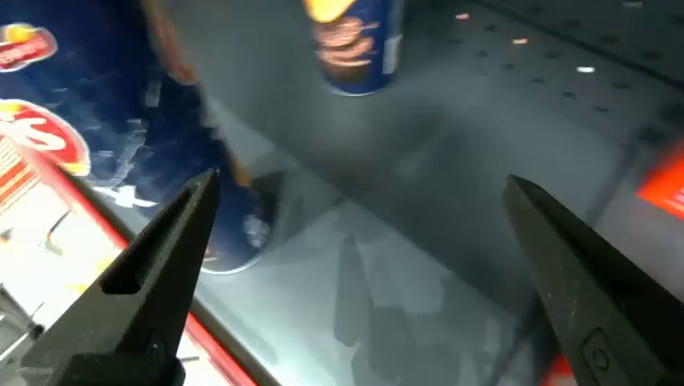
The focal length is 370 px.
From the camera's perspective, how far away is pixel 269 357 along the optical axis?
0.771 ft

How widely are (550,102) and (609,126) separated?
45mm

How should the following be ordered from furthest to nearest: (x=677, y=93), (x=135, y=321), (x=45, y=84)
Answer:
(x=677, y=93)
(x=45, y=84)
(x=135, y=321)

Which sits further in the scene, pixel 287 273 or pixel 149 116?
pixel 287 273

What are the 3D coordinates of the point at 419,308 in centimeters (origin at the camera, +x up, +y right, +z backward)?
(-7.6, 5.1, -24.6)

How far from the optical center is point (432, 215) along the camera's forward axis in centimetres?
27.6

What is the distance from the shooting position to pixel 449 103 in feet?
1.056

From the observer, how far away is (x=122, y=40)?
3.99 inches

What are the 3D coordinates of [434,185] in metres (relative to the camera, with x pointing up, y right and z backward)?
(0.006, 0.070, -0.287)

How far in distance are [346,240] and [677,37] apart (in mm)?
232

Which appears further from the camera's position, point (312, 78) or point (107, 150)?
point (312, 78)

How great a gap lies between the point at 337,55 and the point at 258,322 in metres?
0.205

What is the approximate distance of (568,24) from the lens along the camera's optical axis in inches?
9.52

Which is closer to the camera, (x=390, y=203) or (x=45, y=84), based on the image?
(x=45, y=84)

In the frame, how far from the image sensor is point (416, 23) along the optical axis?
1.120ft

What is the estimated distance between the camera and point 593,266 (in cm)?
8.3

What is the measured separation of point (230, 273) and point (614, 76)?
294 millimetres

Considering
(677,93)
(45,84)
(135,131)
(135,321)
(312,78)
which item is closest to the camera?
(135,321)

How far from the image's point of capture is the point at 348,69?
11.89 inches

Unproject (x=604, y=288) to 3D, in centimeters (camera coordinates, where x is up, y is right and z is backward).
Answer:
(-2.0, 5.4, -7.7)

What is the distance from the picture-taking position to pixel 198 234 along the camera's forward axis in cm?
10.4

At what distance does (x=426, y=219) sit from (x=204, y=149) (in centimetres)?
17.3

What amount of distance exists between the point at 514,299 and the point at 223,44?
0.348 m
